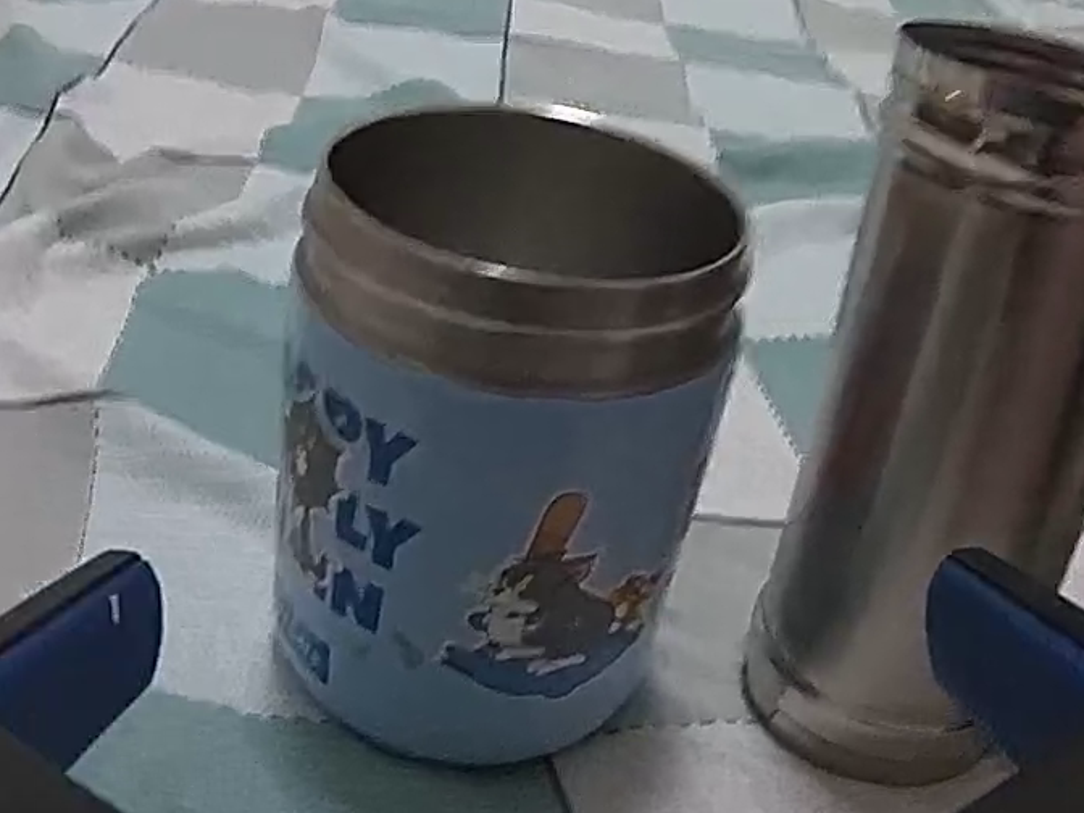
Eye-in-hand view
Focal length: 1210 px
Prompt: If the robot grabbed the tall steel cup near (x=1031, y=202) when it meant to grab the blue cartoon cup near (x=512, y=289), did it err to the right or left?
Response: right

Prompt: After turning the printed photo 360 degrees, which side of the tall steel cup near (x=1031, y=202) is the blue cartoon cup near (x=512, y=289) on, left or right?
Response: left

